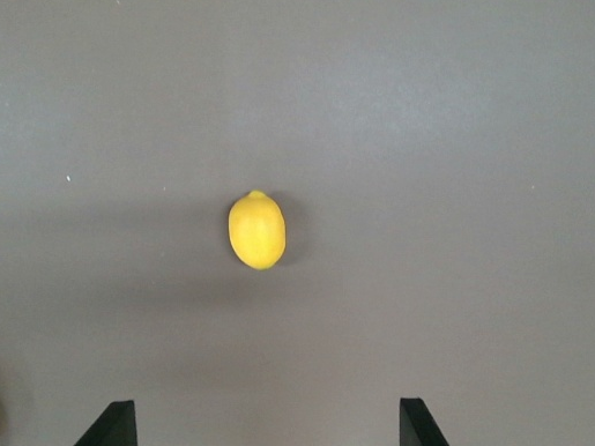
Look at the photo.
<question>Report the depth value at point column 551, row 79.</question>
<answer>0.512 meters</answer>
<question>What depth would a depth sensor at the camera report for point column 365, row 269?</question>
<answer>0.556 meters</answer>
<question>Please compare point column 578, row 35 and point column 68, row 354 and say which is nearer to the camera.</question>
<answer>point column 578, row 35</answer>
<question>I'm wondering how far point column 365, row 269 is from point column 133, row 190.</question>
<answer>0.302 meters</answer>
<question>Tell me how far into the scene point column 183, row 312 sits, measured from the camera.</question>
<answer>0.572 meters</answer>
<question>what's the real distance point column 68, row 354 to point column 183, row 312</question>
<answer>0.170 meters</answer>
